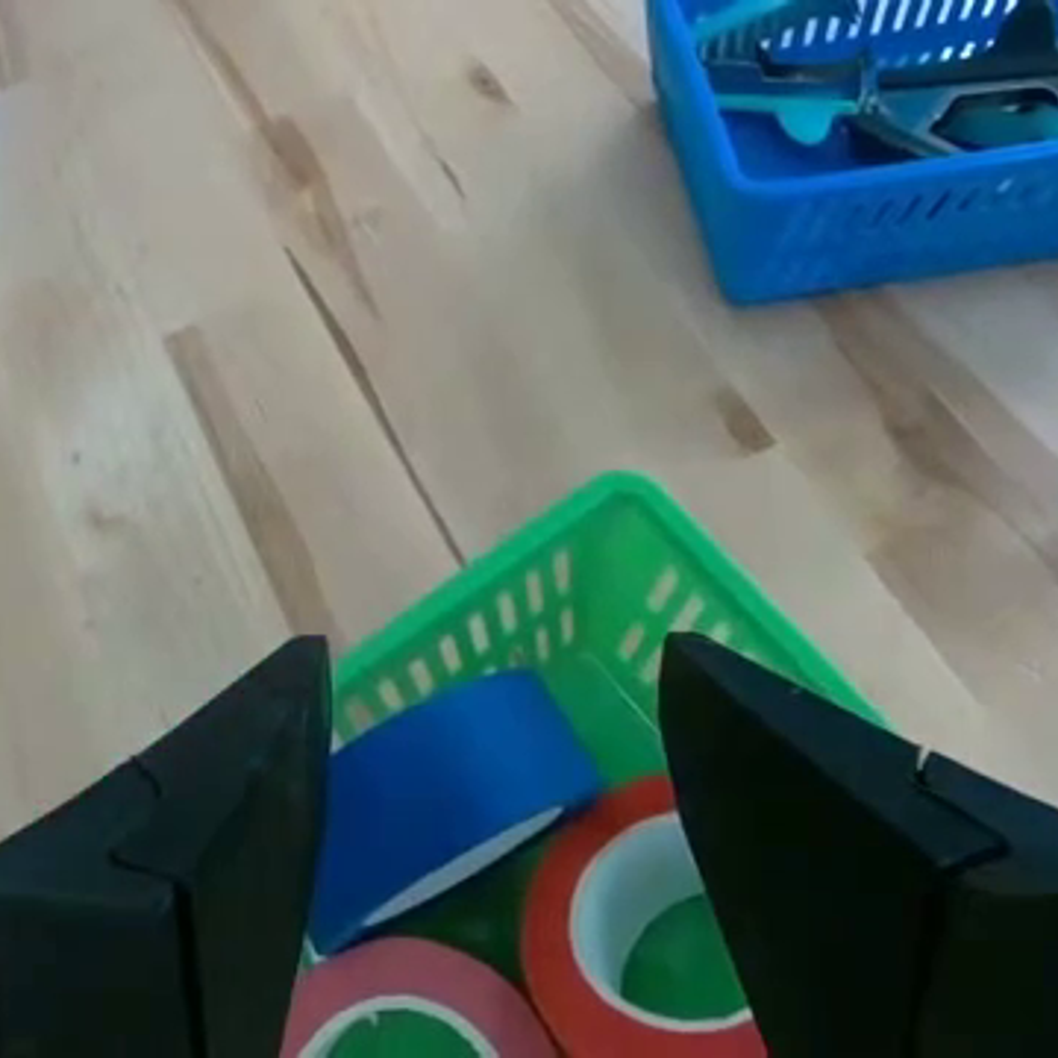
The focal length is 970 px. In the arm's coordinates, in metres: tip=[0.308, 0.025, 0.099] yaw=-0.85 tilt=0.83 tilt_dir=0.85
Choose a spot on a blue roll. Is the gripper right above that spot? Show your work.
Blue roll: at (448, 768)
Going straight down, the gripper lands at: (537, 785)
Error right in the picture ~ -0.014 m
Error up in the picture ~ 0.003 m
Picture right, in the arm's axes = (cos(yaw), sin(yaw)) = (cos(-0.85), sin(-0.85)) = (0.660, -0.751)
Picture up, in the arm's axes = (-sin(yaw), cos(yaw)) = (0.751, 0.660)
Move = error right * picture right + error up * picture up = -0.014 * (0.660, -0.751) + 0.003 * (0.751, 0.660) = (-0.007, 0.012) m
Goal = tip + move = (0.308, 0.025) + (-0.007, 0.012) = (0.301, 0.037) m
Distance to move = sqrt((-0.007)**2 + 0.012**2) = 0.014 m
Lined up (within 0.02 m)? 0.014 < 0.02, so yes
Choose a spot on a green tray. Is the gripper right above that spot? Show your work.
Green tray: at (595, 559)
Going straight down, the gripper lands at: (537, 785)
Error right in the picture ~ 0.013 m
Error up in the picture ~ 0.047 m
Picture right, in the arm's axes = (cos(yaw), sin(yaw)) = (cos(-0.85), sin(-0.85)) = (0.660, -0.751)
Picture up, in the arm's axes = (-sin(yaw), cos(yaw)) = (0.751, 0.660)
Move = error right * picture right + error up * picture up = 0.013 * (0.660, -0.751) + 0.047 * (0.751, 0.660) = (0.044, 0.021) m
Goal = tip + move = (0.308, 0.025) + (0.044, 0.021) = (0.352, 0.046) m
Distance to move = sqrt(0.044**2 + 0.021**2) = 0.049 m
Lined up (within 0.02 m)? 0.049 >= 0.02, so no
